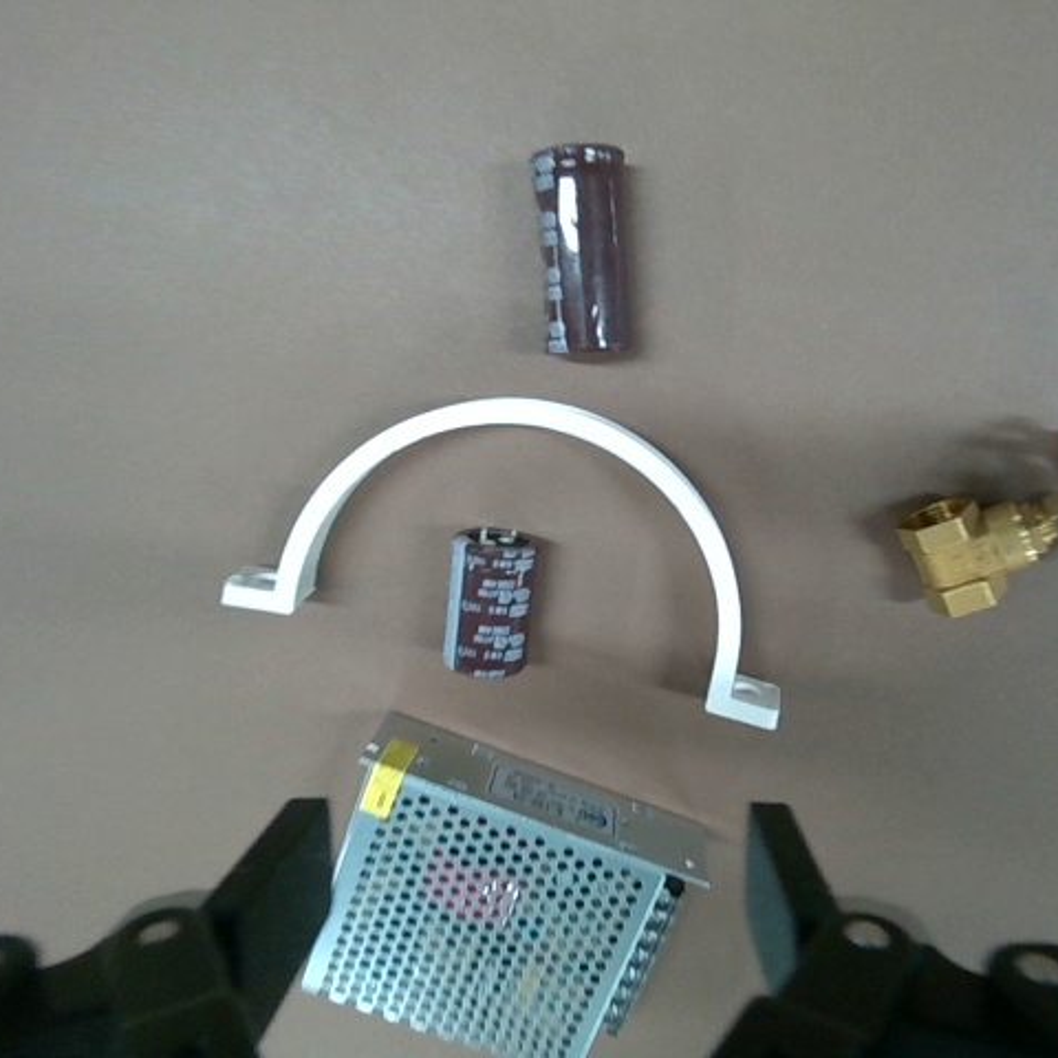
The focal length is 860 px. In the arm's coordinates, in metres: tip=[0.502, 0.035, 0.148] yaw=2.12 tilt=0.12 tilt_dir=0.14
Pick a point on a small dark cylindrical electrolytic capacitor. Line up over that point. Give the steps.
Small dark cylindrical electrolytic capacitor: pixel (576, 175)
Spot straight below the gripper: (582, 625)
Gap right in the picture ≈ 0.003 m
Gap up in the picture ≈ 0.151 m
Picture right, in the arm's axes = (cos(yaw), sin(yaw)) = (cos(2.12), sin(2.12)) = (-0.522, 0.853)
Picture up, in the arm's axes = (-sin(yaw), cos(yaw)) = (-0.853, -0.522)
Move = gap right · picture right + gap up · picture up = 0.003 · (-0.522, 0.853) + 0.151 · (-0.853, -0.522) = (-0.130, -0.076) m
Target = tip + move = (0.502, 0.035) + (-0.130, -0.076) = (0.372, -0.041) m
Distance to move = √((-0.130)² + (-0.076)²) = 0.151 m
Lined up before moving (within 0.02 m)? 0.151 ≥ 0.02, so no
